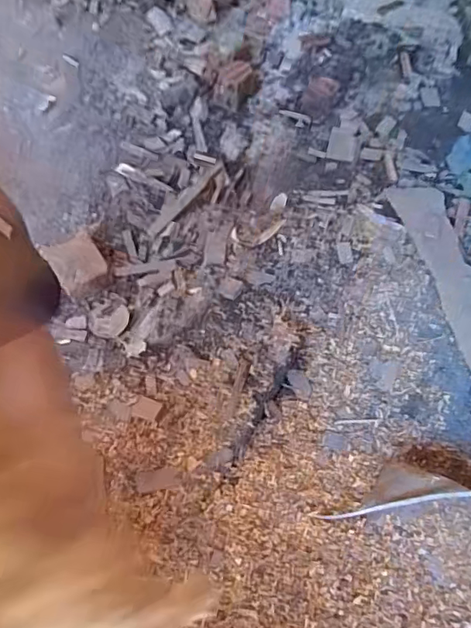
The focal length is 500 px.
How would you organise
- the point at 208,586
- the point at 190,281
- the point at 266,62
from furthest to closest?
the point at 266,62, the point at 190,281, the point at 208,586

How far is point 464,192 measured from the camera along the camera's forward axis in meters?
1.235

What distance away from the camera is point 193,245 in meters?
1.161

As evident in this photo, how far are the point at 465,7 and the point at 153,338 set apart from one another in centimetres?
128.0

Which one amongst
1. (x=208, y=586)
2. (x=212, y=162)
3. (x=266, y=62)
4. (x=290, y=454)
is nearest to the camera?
(x=208, y=586)

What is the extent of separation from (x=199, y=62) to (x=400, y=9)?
23.74 inches

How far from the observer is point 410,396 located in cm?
96.0

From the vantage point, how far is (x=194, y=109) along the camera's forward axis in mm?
1356

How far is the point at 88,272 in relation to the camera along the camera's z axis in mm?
1094

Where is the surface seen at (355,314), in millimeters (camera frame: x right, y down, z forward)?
(251, 7, 1047)

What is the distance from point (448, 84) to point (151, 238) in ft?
2.949

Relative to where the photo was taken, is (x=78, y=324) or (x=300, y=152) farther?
(x=300, y=152)

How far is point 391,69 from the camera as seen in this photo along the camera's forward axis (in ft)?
4.671

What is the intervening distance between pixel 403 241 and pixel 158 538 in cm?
78.1

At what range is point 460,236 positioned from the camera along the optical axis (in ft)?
3.702

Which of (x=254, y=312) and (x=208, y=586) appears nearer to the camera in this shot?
(x=208, y=586)

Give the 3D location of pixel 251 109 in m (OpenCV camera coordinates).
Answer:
(0.042, -0.509, 1.392)

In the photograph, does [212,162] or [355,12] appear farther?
[355,12]

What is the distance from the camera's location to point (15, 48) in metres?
1.436

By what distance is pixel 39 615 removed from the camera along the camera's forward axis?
72.6 cm

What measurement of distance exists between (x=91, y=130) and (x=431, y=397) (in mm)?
999

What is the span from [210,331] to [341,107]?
27.96 inches

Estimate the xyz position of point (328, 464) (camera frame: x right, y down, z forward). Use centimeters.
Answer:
(17.1, 28.2, 88.6)
